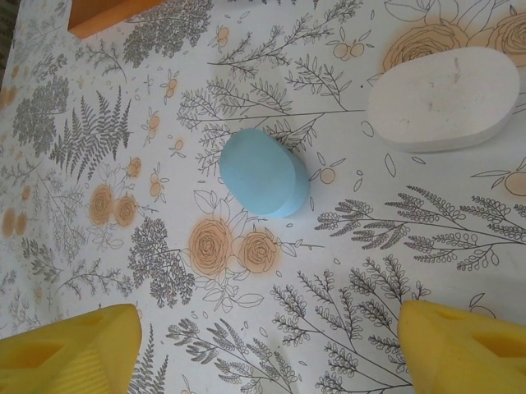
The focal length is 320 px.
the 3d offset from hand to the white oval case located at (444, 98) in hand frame 0.075m to the right; 0.052m up; 0.069m forward
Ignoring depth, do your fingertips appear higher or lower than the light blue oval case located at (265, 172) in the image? lower
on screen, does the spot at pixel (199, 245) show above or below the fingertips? above
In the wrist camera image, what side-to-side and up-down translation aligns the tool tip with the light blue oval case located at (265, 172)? 0.001m to the left; 0.008m up
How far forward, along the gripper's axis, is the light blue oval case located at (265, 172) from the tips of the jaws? 0.098m
